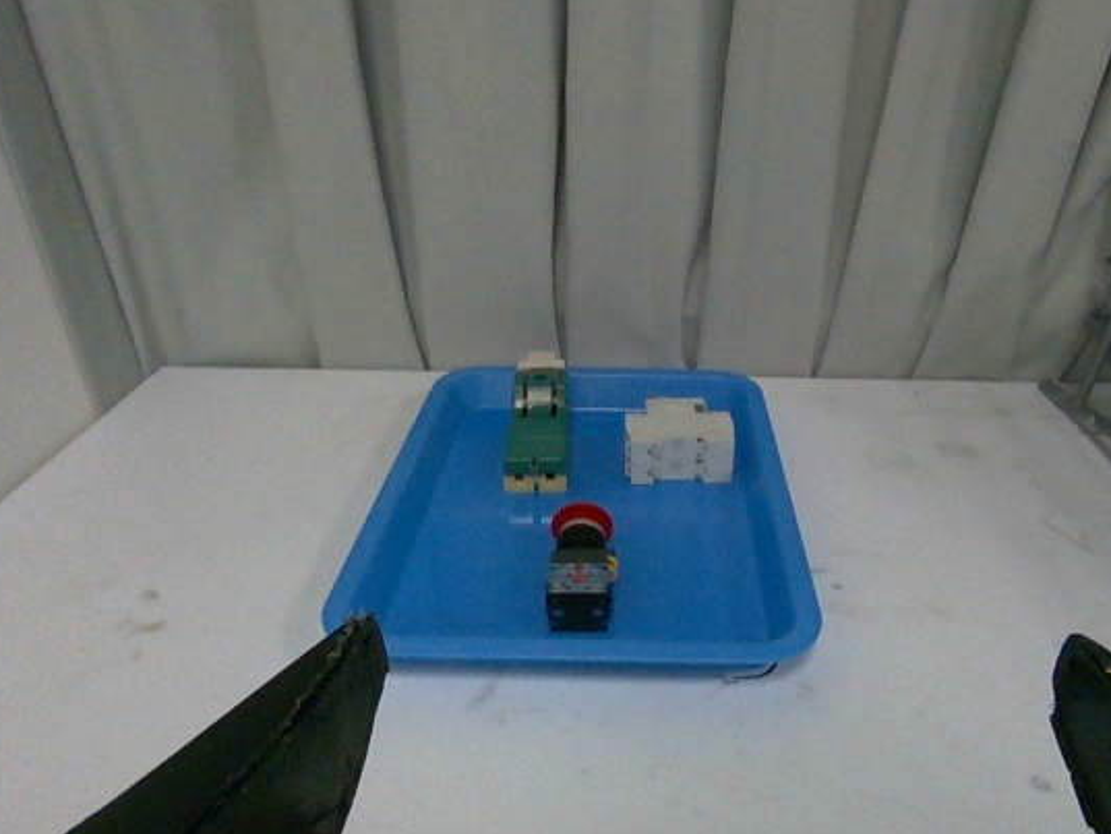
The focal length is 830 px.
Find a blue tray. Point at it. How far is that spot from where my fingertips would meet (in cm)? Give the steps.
Where the fingertips would meet: pixel (703, 627), depth ≈ 10.2 cm
Blue tray: pixel (449, 555), depth ≈ 52.0 cm
Forward = object depth - fingertip depth = 52.0 - 10.2 = 41.8 cm
Right of the fingertips ≈ -12.2 cm
Down from the fingertips ≈ 4.3 cm
Total distance = √(forward² + right² + down²) = √(41.8² + (-12.2)² + 4.3²) = 43.8 cm
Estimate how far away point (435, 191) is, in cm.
62.7
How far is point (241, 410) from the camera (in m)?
0.67
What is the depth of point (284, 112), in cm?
59.6
